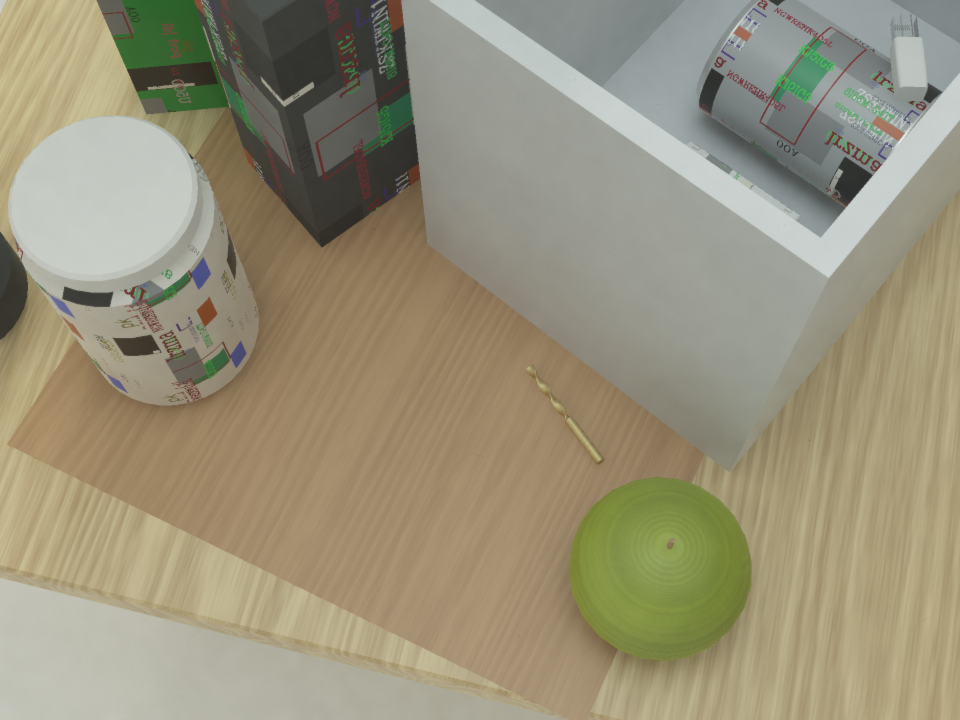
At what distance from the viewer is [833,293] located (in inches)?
20.44

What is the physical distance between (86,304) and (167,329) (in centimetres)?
4.3

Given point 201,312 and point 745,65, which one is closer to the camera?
point 201,312

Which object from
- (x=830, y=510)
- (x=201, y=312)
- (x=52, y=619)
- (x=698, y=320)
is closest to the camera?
(x=698, y=320)

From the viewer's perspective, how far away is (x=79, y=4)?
31.02 inches

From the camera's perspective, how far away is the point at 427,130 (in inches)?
24.04

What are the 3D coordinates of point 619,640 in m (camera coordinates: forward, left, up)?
(0.594, -0.061, -0.124)

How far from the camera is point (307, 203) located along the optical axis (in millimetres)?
683

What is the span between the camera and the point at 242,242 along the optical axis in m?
0.726

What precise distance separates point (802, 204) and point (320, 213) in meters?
0.258

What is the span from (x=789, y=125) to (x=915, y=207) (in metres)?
0.123

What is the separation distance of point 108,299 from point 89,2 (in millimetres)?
291

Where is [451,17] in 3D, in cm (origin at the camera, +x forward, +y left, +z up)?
(51.5, 1.1, 13.1)

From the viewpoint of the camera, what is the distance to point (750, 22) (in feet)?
2.244

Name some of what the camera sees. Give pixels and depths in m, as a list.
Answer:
- plug [907, 59]: 0.659 m

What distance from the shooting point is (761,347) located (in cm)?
54.5

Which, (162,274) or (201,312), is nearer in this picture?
(162,274)

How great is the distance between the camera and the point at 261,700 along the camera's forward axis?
4.126 ft
